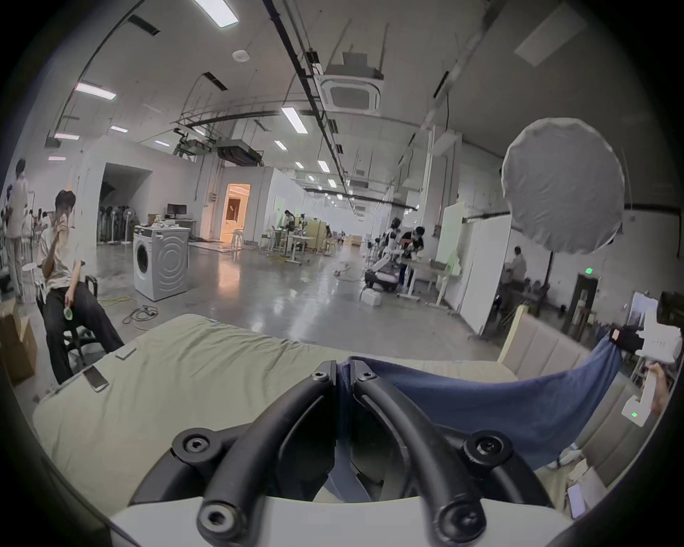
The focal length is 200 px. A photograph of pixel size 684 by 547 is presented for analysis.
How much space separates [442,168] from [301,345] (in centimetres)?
640.8

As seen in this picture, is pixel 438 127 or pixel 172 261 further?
pixel 438 127

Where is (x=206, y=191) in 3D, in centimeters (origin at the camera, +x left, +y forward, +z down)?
(480.8, 572.4, -294.6)

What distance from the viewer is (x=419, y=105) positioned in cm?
384.2

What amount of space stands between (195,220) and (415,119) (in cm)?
793.6

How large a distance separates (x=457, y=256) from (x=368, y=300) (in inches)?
75.08

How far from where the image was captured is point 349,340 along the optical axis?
209.3 cm

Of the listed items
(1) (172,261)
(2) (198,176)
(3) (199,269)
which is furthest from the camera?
(2) (198,176)

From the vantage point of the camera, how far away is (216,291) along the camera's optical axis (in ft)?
8.60

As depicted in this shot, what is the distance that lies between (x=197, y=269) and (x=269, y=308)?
7.185ft

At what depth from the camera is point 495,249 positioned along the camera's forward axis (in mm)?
2368

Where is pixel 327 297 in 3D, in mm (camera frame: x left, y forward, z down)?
(238, 3286, 381)

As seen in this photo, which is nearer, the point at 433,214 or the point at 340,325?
the point at 340,325

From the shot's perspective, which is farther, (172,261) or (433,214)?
(433,214)

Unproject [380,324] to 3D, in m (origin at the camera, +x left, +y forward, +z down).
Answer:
(-0.494, 2.576, 0.661)

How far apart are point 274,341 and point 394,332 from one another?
1805mm

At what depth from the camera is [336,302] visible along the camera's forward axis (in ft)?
10.38

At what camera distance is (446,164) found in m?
5.11

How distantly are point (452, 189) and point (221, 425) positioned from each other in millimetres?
6724

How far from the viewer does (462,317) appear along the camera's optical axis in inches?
122.70

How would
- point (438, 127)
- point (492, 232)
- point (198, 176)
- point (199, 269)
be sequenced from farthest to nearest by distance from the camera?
1. point (198, 176)
2. point (438, 127)
3. point (199, 269)
4. point (492, 232)

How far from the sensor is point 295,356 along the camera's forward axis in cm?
86.5

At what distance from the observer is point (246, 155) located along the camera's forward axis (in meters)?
5.53
